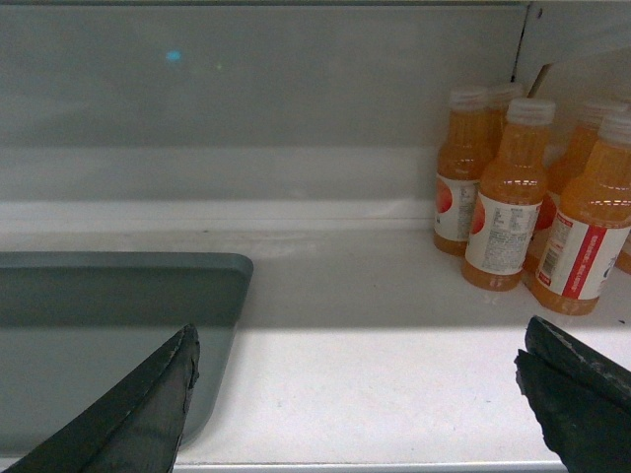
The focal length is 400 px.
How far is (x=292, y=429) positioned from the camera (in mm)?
287

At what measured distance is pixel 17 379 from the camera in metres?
0.322

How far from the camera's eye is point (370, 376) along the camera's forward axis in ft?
1.083

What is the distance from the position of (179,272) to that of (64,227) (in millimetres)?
226

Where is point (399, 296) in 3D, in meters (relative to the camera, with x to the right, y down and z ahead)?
(0.085, 0.059, 0.430)

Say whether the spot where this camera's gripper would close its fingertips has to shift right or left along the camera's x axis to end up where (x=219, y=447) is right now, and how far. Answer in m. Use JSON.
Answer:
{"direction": "left", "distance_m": 0.081}

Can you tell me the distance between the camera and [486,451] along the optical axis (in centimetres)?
27.3

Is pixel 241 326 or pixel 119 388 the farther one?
pixel 241 326

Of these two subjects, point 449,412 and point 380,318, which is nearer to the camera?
point 449,412

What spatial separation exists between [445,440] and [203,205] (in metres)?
0.409

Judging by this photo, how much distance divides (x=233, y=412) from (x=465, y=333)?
225mm

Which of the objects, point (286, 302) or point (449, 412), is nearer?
point (449, 412)

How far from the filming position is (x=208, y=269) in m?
0.463

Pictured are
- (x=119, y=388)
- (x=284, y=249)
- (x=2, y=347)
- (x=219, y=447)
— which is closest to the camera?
(x=119, y=388)

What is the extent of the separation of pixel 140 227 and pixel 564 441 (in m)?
0.564

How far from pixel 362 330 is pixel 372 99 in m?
0.277

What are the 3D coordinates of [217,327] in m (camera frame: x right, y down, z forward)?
(-0.100, 0.081, 0.373)

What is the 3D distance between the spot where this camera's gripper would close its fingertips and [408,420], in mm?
230

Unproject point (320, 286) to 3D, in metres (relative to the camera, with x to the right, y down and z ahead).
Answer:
(-0.002, 0.050, 0.446)

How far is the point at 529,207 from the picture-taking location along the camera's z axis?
38.4 centimetres

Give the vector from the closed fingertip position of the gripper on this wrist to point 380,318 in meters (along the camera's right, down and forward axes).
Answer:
(0.049, 0.054, 0.295)

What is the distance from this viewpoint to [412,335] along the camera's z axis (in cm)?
37.5

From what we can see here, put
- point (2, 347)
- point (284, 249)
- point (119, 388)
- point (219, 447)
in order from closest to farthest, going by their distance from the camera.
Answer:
point (119, 388)
point (219, 447)
point (2, 347)
point (284, 249)

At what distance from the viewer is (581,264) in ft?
1.232

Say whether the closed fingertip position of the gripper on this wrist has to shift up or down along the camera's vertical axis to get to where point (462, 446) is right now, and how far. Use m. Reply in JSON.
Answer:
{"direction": "down", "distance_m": 0.122}

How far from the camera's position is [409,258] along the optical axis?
0.493 meters

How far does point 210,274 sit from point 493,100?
1.200 ft
